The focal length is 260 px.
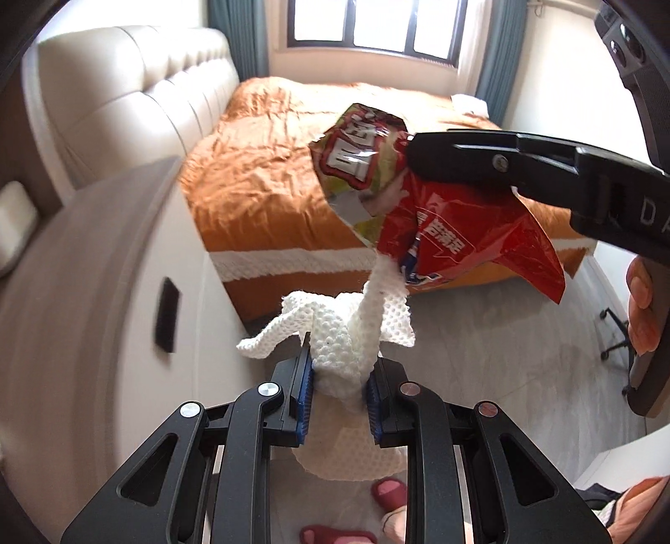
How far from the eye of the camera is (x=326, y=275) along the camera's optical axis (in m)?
0.721

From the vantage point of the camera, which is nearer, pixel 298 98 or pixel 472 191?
pixel 472 191

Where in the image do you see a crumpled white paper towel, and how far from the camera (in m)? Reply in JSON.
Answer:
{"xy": [348, 330], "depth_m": 0.101}

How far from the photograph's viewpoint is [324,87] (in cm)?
147.9

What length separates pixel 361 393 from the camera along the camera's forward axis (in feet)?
0.297

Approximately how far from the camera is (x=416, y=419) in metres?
0.065

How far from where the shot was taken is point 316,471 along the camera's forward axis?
9.8 centimetres

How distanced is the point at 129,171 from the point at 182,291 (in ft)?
0.577

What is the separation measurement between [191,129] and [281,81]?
3.295ft

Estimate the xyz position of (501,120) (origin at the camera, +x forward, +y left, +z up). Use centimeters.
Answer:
(171.0, -157.4, 152.3)

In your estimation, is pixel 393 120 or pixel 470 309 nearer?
pixel 393 120

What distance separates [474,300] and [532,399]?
553mm

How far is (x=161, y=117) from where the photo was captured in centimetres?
47.0

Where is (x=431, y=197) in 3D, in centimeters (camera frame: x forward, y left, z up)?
(8.2, -3.3, 2.9)

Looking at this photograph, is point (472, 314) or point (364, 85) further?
point (364, 85)

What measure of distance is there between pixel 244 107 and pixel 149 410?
1392 mm

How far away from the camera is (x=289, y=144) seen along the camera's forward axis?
807 millimetres

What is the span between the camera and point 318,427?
0.327ft
